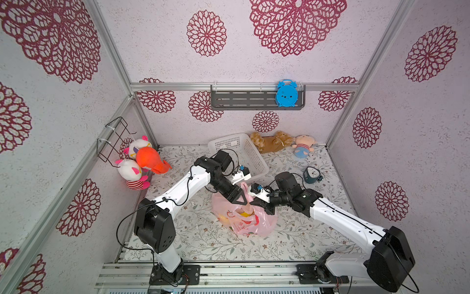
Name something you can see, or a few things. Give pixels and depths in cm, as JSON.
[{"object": "blue alarm clock", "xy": [287, 91], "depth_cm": 91.7}, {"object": "aluminium base rail", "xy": [208, 275], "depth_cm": 76.8}, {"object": "brown teddy bear", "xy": [277, 142], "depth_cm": 109.1}, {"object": "small doll blue outfit", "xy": [303, 145], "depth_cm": 114.2}, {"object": "black wire rack", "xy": [108, 144], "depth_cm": 76.4}, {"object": "red plush toy", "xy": [150, 158], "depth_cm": 89.4}]
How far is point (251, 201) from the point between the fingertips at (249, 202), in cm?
2.5
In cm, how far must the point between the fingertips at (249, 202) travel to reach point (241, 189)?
10.8
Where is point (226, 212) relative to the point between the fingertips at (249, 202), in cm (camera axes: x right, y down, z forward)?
-10.0, 4.5, 1.2
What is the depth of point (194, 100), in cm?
102.7
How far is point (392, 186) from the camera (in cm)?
78.9
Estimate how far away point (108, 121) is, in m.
0.81
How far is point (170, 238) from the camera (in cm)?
48.4
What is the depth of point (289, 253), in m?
0.81
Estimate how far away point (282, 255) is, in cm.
80.9
